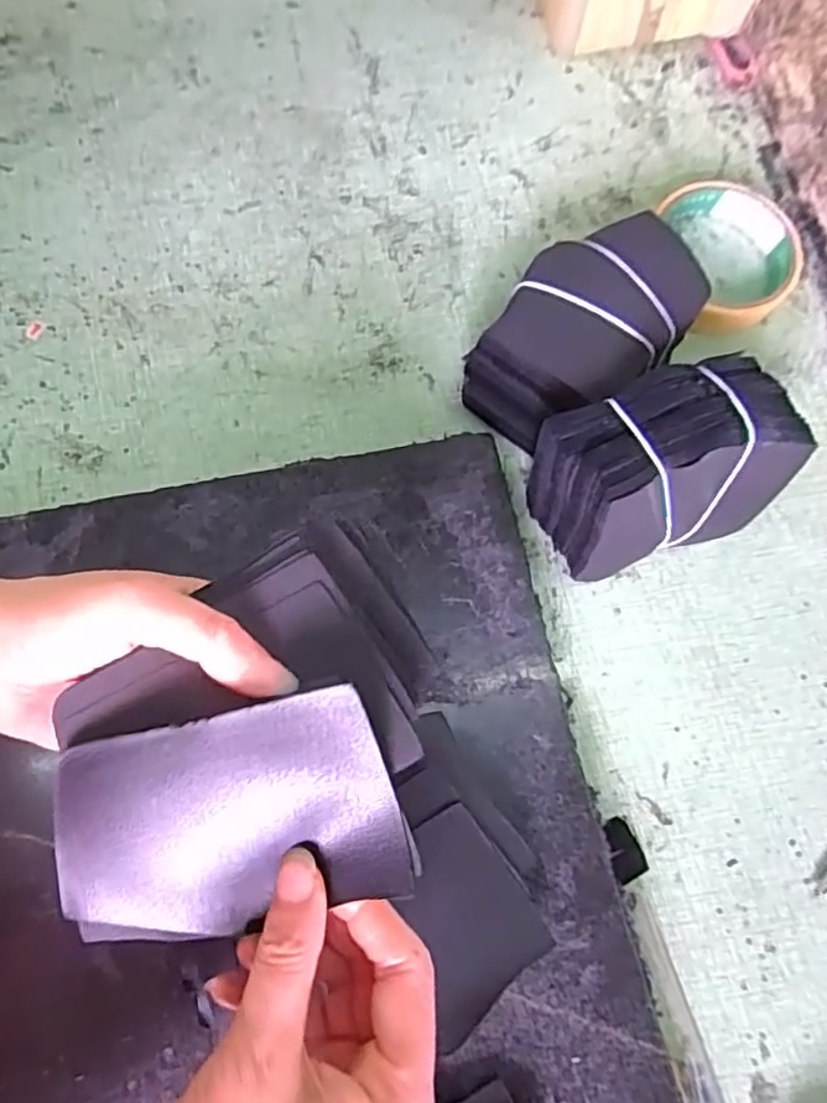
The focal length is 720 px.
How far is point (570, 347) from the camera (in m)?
0.35
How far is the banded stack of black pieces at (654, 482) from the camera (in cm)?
35.4
